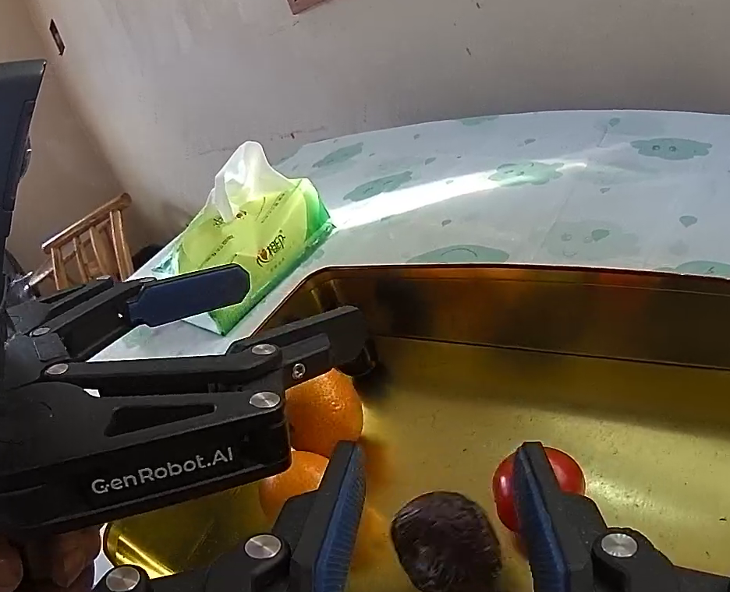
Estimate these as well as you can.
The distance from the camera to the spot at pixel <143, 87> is 1.44m.
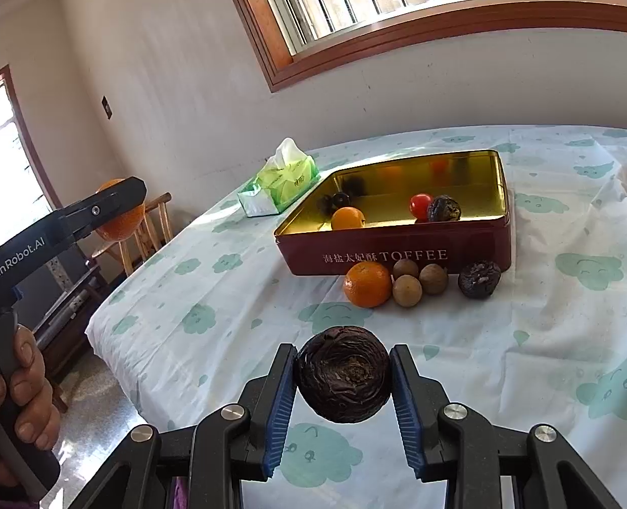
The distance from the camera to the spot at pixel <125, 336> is 0.39m.
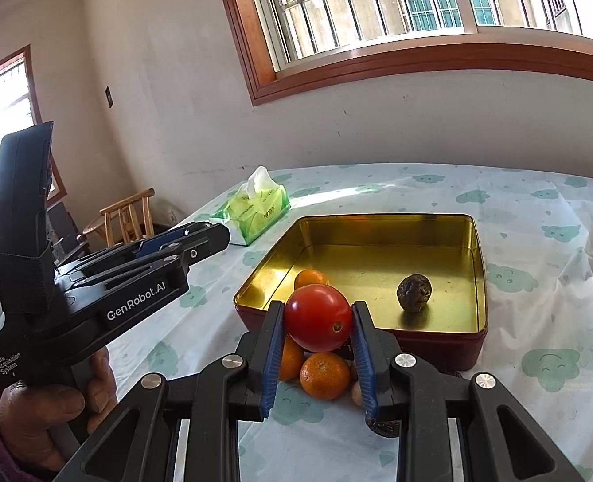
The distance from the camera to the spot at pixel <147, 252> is 0.17m.
